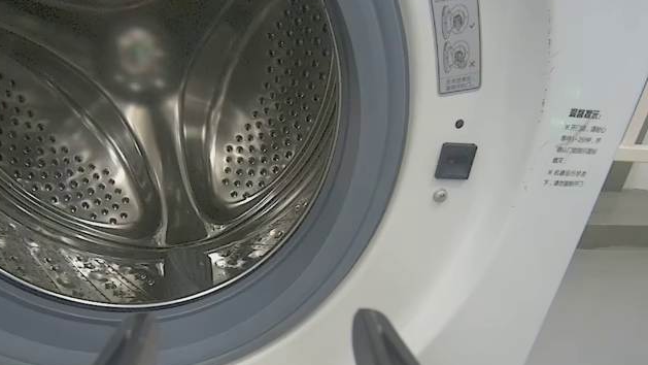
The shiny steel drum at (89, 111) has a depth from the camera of 51 cm.
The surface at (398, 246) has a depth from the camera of 32 cm.
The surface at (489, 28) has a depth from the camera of 28 cm.
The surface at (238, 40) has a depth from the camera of 50 cm.
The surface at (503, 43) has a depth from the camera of 29 cm.
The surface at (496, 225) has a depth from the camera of 32 cm.
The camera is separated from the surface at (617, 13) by 29 cm.
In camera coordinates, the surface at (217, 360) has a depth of 32 cm.
